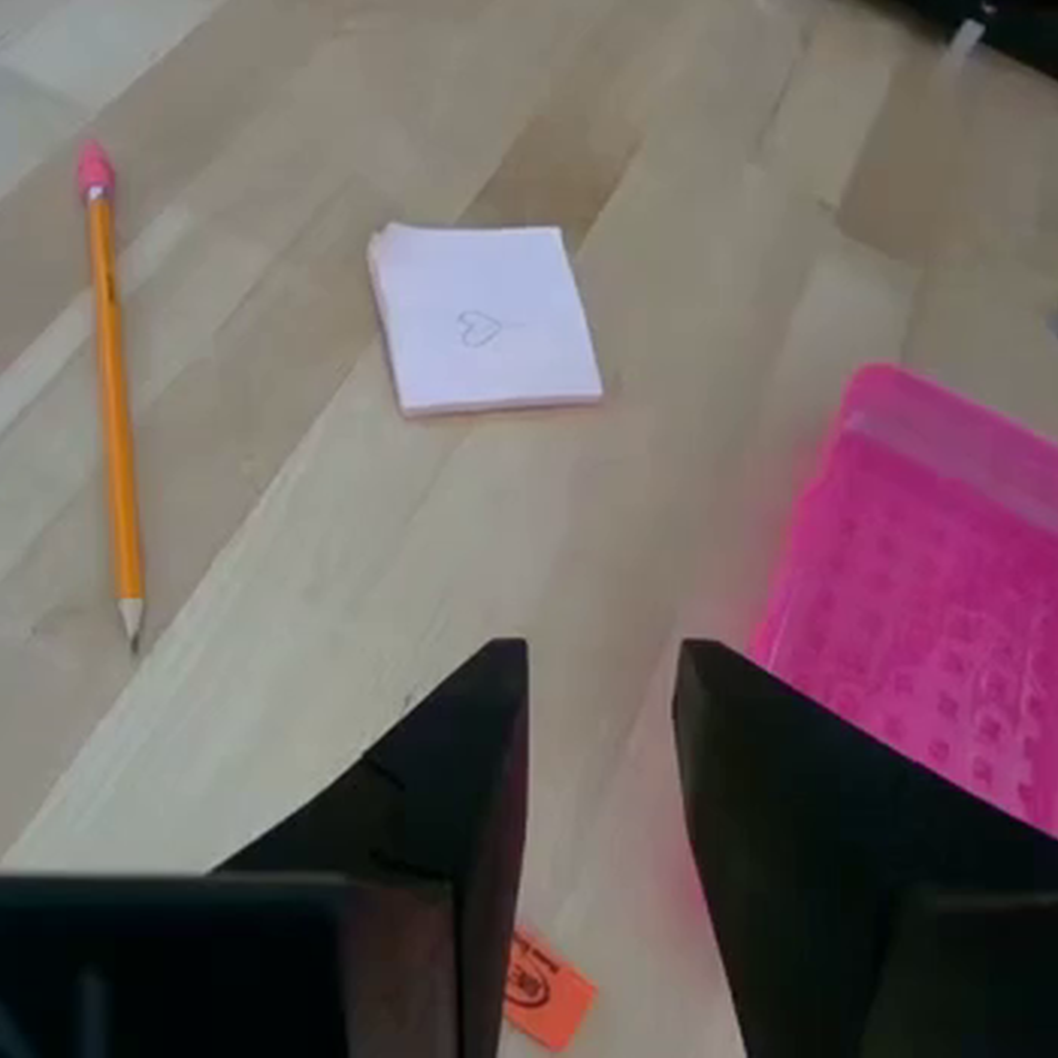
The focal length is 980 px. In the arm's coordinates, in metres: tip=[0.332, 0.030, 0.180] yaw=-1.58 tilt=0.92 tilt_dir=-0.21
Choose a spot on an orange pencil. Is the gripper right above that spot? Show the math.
Orange pencil: at (95, 167)
Spot straight below the gripper: (377, 942)
Error right in the image ~ -0.125 m
Error up in the image ~ 0.259 m
Image right, in the arm's axes = (cos(yaw), sin(yaw)) = (cos(-1.58), sin(-1.58)) = (-0.009, -1.000)
Image up, in the arm's axes = (-sin(yaw), cos(yaw)) = (1.000, -0.009)
Move = error right * image right + error up * image up = -0.125 * (-0.009, -1.000) + 0.259 * (1.000, -0.009) = (0.260, 0.123) m
Goal = tip + move = (0.332, 0.030) + (0.260, 0.123) = (0.592, 0.153) m
Length of the move = sqrt(0.260**2 + 0.123**2) = 0.288 m
Lined up (within 0.02 m)? 0.288 >= 0.02, so no
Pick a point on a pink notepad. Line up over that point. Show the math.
Pink notepad: at (485, 321)
Spot straight below the gripper: (377, 942)
Error right in the image ~ 0.023 m
Error up in the image ~ 0.212 m
Image right, in the arm's axes = (cos(yaw), sin(yaw)) = (cos(-1.58), sin(-1.58)) = (-0.009, -1.000)
Image up, in the arm's axes = (-sin(yaw), cos(yaw)) = (1.000, -0.009)
Move = error right * image right + error up * image up = 0.023 * (-0.009, -1.000) + 0.212 * (1.000, -0.009) = (0.212, -0.025) m
Goal = tip + move = (0.332, 0.030) + (0.212, -0.025) = (0.544, 0.005) m
Length of the move = sqrt(0.212**2 + (-0.025)**2) = 0.213 m
Lined up to begin with (within 0.02 m)? 0.213 >= 0.02, so no
